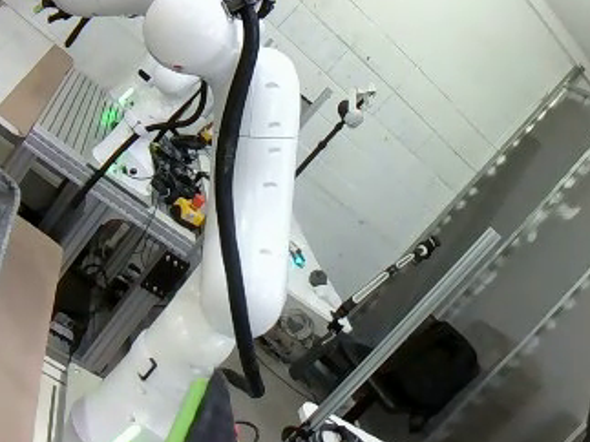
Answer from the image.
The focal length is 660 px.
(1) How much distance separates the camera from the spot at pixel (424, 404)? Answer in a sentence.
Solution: The depth is 3.08 meters.
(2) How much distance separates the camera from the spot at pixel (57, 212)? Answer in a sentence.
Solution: The depth is 2.16 meters.
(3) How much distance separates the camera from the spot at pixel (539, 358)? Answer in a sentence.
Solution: The depth is 3.08 meters.
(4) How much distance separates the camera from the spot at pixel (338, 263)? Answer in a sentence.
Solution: The depth is 4.17 meters.
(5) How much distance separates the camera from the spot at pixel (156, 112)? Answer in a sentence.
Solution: The depth is 1.94 meters.
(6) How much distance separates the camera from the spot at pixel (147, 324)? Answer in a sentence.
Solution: The depth is 2.13 meters.
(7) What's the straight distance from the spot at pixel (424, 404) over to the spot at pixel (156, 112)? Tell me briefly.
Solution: Looks like 1.96 meters.
